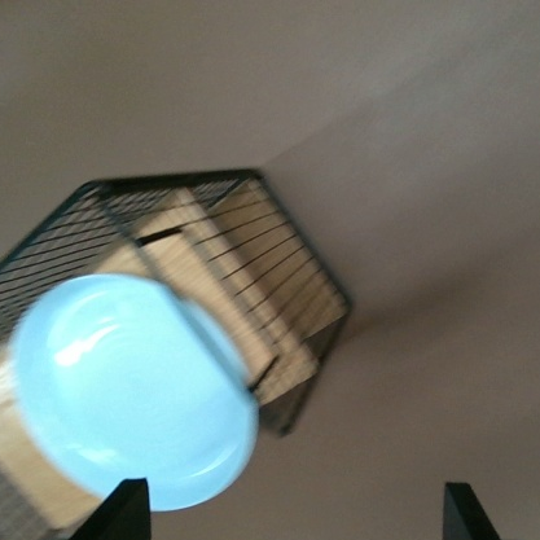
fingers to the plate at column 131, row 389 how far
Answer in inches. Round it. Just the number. 9
